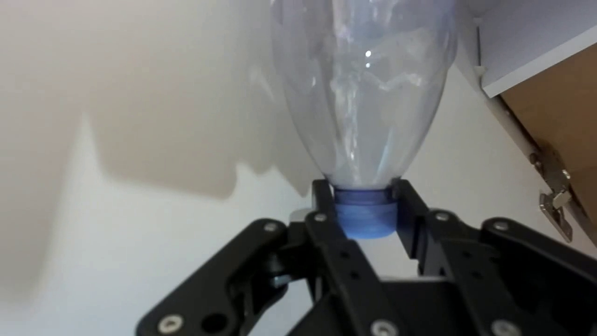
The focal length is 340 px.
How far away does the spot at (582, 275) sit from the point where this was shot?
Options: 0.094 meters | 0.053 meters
0.094 meters
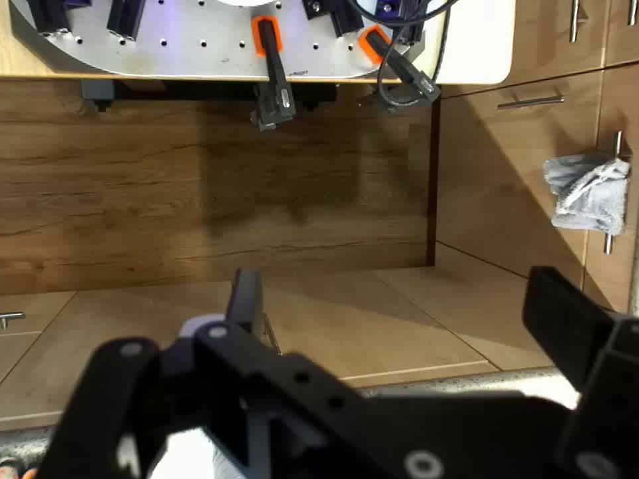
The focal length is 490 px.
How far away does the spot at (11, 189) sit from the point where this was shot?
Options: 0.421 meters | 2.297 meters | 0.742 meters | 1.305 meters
1.305 meters
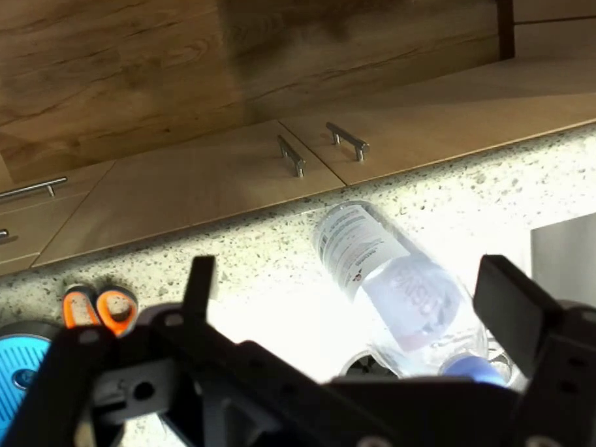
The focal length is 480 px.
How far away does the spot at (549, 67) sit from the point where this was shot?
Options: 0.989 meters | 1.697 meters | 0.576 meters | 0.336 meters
0.989 meters
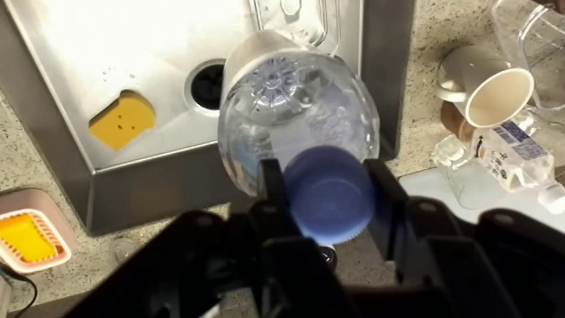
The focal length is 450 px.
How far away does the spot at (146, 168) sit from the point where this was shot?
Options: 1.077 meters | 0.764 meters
0.764 meters
